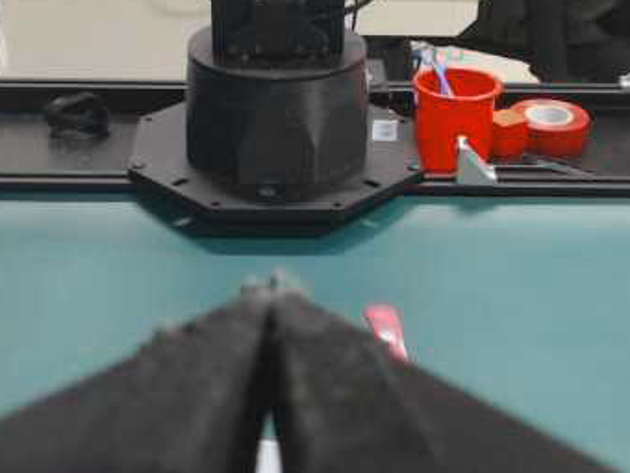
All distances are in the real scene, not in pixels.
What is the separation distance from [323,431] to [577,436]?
52.0cm

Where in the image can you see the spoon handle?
(388, 329)

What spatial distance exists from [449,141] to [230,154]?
0.548ft

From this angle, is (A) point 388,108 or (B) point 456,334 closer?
(B) point 456,334

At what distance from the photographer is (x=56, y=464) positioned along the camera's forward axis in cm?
6.9

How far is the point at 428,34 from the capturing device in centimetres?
143.7

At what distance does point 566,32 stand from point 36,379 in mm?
1484

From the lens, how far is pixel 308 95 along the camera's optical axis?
0.71 metres

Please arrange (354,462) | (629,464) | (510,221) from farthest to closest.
(510,221) > (629,464) > (354,462)

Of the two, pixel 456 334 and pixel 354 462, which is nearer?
pixel 354 462

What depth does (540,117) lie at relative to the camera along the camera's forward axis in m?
0.87

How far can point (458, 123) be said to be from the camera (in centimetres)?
81.5

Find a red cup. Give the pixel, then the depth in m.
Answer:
(456, 119), 0.814 m

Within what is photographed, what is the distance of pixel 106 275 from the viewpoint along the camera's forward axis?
0.69m

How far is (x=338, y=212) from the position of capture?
732 millimetres

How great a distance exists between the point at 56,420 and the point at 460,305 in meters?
0.61

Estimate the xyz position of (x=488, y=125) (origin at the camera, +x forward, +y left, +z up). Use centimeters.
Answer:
(82.3, -11.9, 7.7)

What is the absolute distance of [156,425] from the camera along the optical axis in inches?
2.96

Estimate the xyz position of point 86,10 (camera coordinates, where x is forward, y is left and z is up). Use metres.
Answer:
(1.424, 0.276, 0.273)
